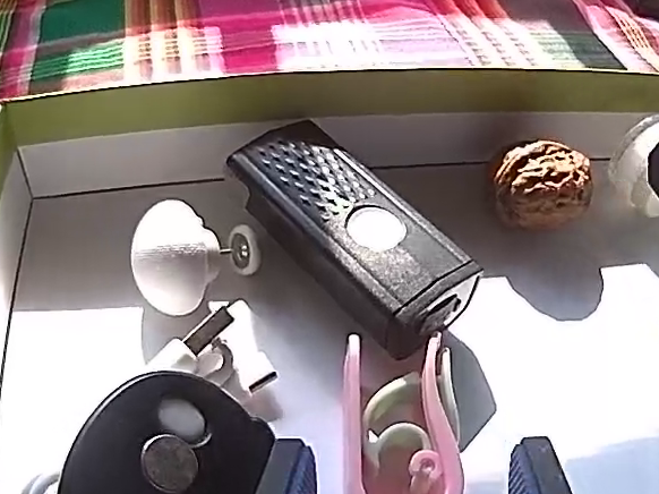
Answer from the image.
Input: When a scanner sweeps this picture from top to bottom, does it reach the walnut earlier than the pink clip?
Output: yes
Input: Zoomed in at the bottom of this image and scrolling up, which of the black round fob or the black remote comes into view first?
Output: the black round fob
Input: In a selfie-style mirrored version of this photo, is the black round fob on the right side?
Output: yes
Input: To move the walnut onto the spot of the black round fob by the shortest path, which way does it go in the image, right or left?
Output: left
Input: Which direction, left or right, is a sideways-moving arm going if it passes over the black remote before the walnut?
Output: right
Input: If the picture were mirrored top-to-bottom, would the black remote then sit nearer the bottom edge than the black round fob?
Output: yes
